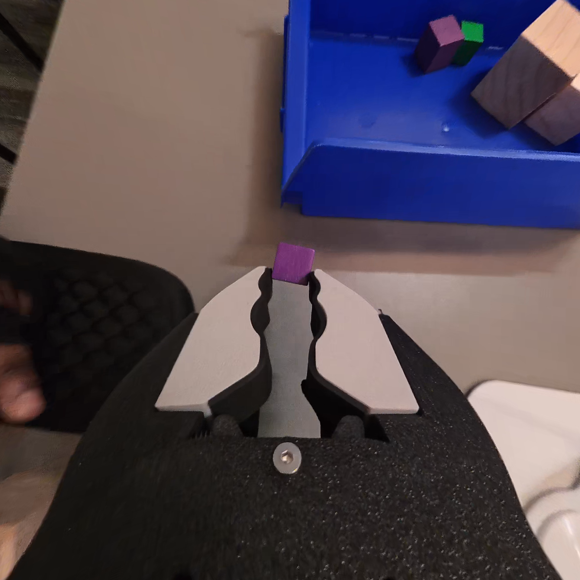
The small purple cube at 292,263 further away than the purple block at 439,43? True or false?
False

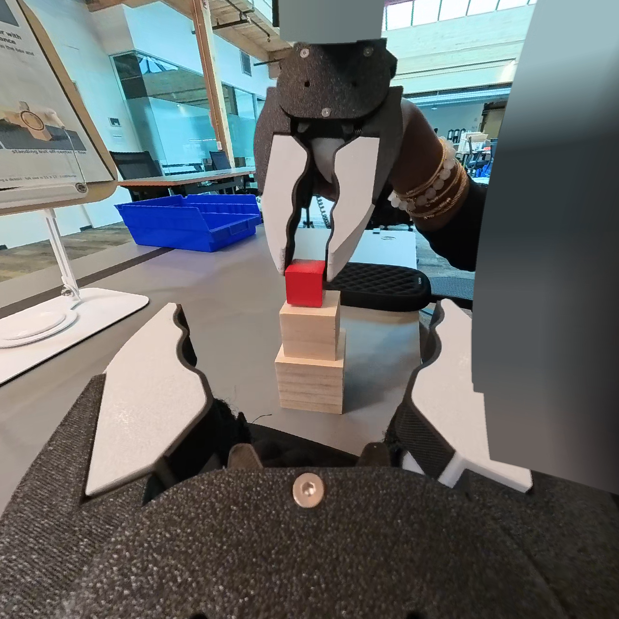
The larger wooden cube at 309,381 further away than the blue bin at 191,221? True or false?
False

